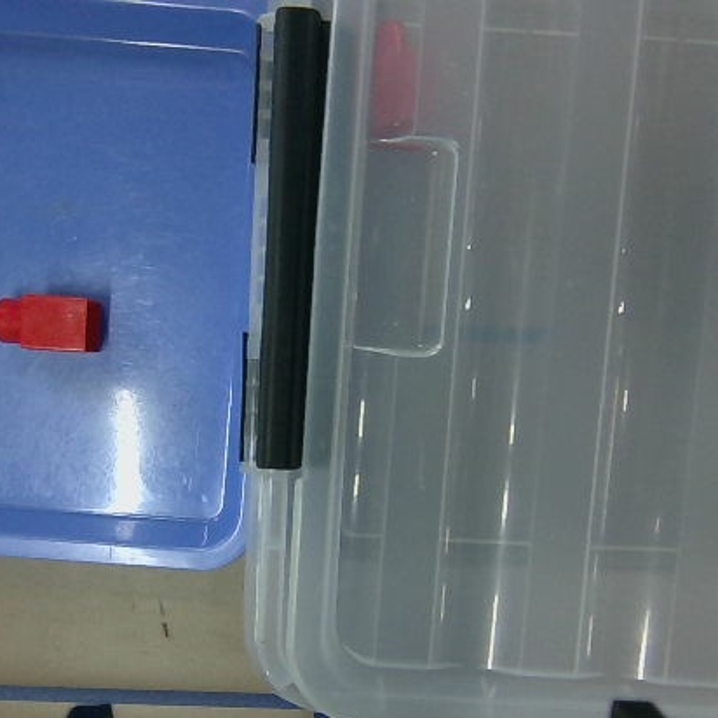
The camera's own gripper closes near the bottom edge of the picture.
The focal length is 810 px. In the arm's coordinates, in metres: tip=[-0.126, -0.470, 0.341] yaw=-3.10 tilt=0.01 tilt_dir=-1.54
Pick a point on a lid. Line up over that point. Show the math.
Lid: pixel (23, 147)
Spot straight below the gripper: (334, 521)
Error right in the image ≈ -0.179 m
Error up in the image ≈ 0.192 m
Image right, in the arm's axes = (cos(yaw), sin(yaw)) = (cos(-3.10), sin(-3.10)) = (-0.999, -0.042)
Image up, in the arm's axes = (-sin(yaw), cos(yaw)) = (0.042, -0.999)
Move = error right × image right + error up × image up = -0.179 × (-0.999, -0.042) + 0.192 × (0.042, -0.999) = (0.187, -0.184) m
New position = tip + move = (-0.126, -0.470) + (0.187, -0.184) = (0.061, -0.654) m
Length of the move = √(0.187² + (-0.184)²) = 0.262 m
Already lined up (within 0.02 m)? 0.262 ≥ 0.02, so no
